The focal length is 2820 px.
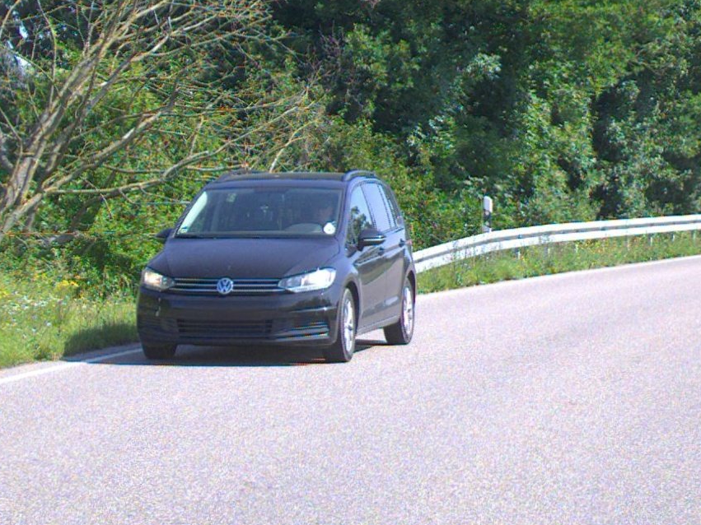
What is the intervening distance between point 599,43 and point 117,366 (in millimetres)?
29023

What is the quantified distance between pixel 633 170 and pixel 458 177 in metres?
13.4

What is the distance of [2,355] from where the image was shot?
22.5 meters

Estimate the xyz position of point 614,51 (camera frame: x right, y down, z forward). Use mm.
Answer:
(4793, -3816, 51143)

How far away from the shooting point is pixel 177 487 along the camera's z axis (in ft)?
45.9

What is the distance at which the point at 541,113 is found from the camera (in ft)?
173

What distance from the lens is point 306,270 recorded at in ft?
79.5

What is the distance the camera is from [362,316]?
24187 millimetres

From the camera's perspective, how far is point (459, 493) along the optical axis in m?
13.8

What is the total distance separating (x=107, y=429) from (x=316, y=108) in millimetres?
22550

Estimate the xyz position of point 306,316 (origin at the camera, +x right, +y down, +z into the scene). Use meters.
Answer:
(-0.37, 0.46, 24.26)

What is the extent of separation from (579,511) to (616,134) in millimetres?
45464

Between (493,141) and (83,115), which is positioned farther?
(493,141)

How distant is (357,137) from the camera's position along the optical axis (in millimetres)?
46017

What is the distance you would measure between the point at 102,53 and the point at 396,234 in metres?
18.5

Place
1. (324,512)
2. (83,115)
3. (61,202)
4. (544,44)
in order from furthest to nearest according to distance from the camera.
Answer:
(544,44) > (83,115) > (61,202) > (324,512)

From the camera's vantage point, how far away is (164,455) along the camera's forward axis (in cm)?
1551

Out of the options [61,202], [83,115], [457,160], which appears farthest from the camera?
[457,160]

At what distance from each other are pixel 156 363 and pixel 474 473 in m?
8.79

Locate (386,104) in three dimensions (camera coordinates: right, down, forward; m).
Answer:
(0.60, -2.61, 47.05)

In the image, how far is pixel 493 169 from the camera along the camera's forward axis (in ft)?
166

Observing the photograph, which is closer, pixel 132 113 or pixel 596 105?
pixel 132 113

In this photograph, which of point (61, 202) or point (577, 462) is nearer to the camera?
point (577, 462)
